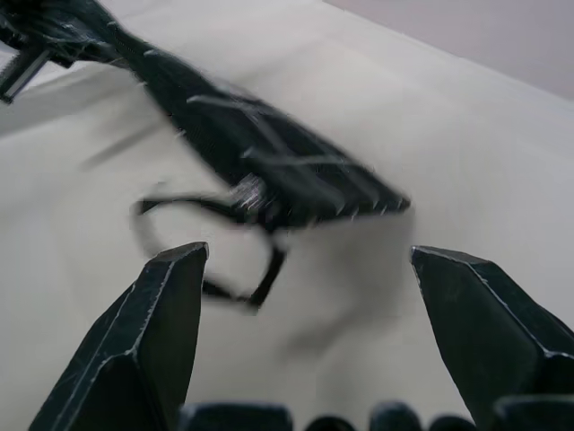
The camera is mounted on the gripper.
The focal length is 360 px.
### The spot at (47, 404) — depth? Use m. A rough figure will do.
Around 0.05m.

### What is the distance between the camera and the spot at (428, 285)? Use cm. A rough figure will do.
Around 9cm.

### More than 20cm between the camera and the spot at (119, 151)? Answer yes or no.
Yes.

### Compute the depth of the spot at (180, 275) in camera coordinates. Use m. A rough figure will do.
Around 0.08m.

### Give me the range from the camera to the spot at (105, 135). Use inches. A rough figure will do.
Around 11in.

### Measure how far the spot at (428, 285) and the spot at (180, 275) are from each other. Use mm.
Around 63mm.

